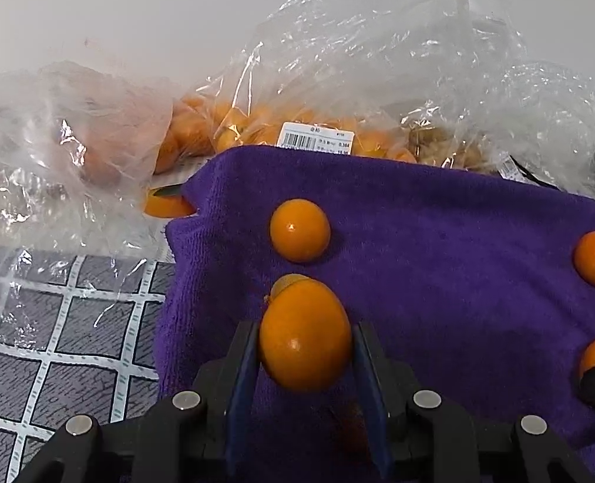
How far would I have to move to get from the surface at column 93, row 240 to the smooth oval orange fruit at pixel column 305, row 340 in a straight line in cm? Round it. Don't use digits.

Fifteen centimetres.

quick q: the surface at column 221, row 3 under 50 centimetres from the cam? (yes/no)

Yes.

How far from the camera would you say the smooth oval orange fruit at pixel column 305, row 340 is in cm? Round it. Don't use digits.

Eleven centimetres.

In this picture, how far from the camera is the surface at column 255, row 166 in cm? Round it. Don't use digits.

Twenty-two centimetres.

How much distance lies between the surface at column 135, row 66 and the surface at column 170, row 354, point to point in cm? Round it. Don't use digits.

Thirty-two centimetres.

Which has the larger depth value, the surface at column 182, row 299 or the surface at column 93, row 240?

The surface at column 93, row 240.

